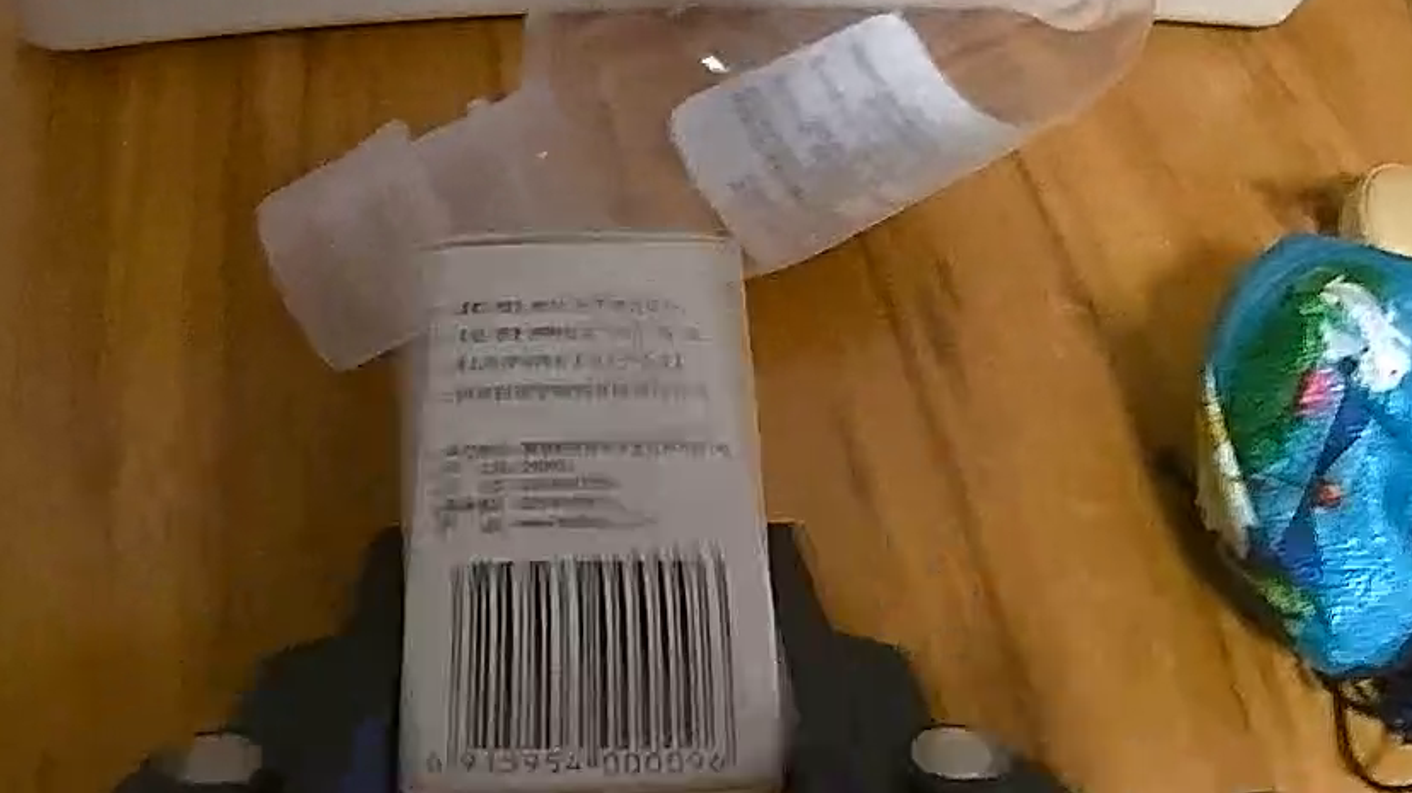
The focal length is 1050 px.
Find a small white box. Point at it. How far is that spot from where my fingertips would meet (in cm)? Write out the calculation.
Where the fingertips would meet: pixel (602, 569), depth ~ 12.9 cm
Small white box: pixel (590, 609), depth ~ 9.0 cm
Ahead = object depth - fingertip depth = 9.0 - 12.9 = -3.9 cm
Right of the fingertips ~ -0.1 cm
Down from the fingertips ~ -0.7 cm
Straight-line distance = sqrt(ahead**2 + right**2 + down**2) = sqrt((-3.9)**2 + (-0.1)**2 + (-0.7)**2) = 4.0 cm
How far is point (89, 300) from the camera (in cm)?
14.2
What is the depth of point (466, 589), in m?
0.091
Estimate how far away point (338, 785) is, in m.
0.074
